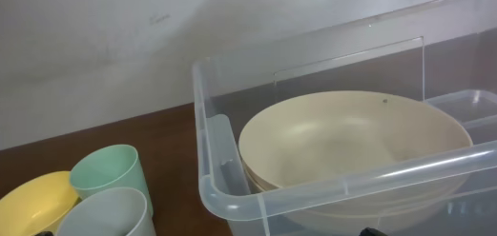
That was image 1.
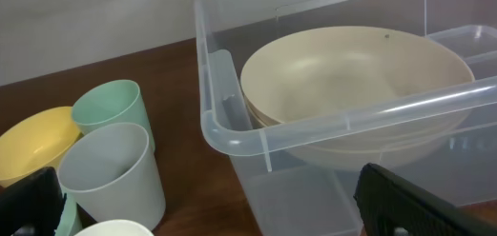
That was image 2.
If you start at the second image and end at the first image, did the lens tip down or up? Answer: Up.
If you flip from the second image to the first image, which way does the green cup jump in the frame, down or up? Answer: Down.
